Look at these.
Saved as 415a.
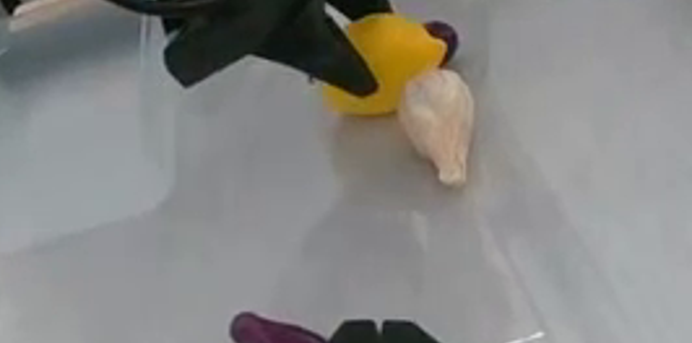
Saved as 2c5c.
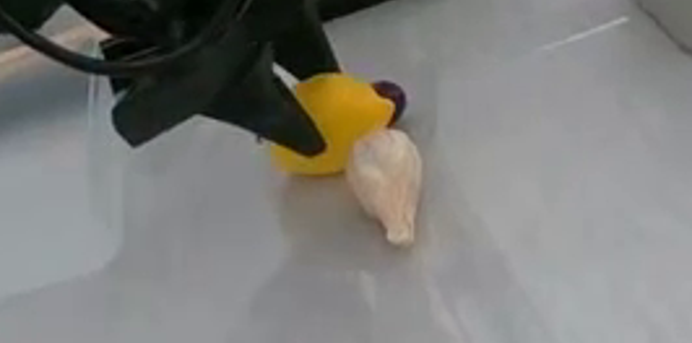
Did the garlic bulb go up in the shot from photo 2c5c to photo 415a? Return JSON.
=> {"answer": "yes"}
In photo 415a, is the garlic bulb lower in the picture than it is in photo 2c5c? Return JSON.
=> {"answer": "no"}
